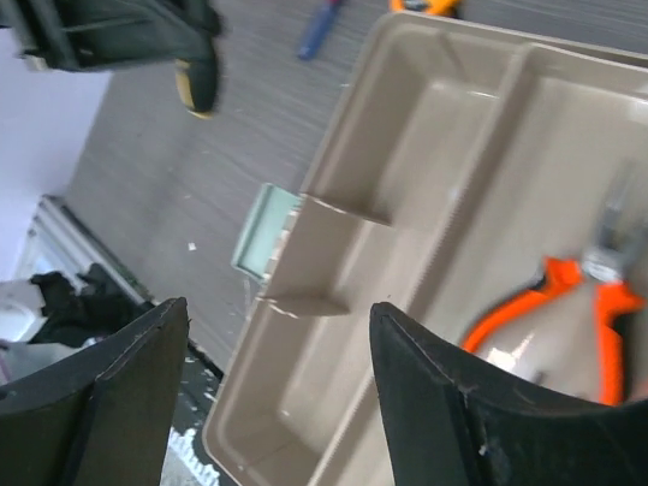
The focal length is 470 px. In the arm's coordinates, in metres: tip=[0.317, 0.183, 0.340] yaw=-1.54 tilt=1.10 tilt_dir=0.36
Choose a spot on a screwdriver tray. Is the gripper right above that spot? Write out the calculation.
Screwdriver tray: pixel (465, 223)
Where the gripper would land: (445, 310)
Error right in the image ≈ 0.019 m
Error up in the image ≈ 0.054 m
Image right, in the arm's axes = (cos(yaw), sin(yaw)) = (cos(-1.54), sin(-1.54)) = (0.031, -1.000)
Image up, in the arm's axes = (-sin(yaw), cos(yaw)) = (1.000, 0.031)
Move = error right × image right + error up × image up = 0.019 × (0.031, -1.000) + 0.054 × (1.000, 0.031) = (0.055, -0.017) m
New position = tip + move = (0.317, 0.183) + (0.055, -0.017) = (0.372, 0.166) m
Length of the move = √(0.055² + (-0.017)²) = 0.058 m
Lined up (within 0.02 m)? 0.058 ≥ 0.02, so no
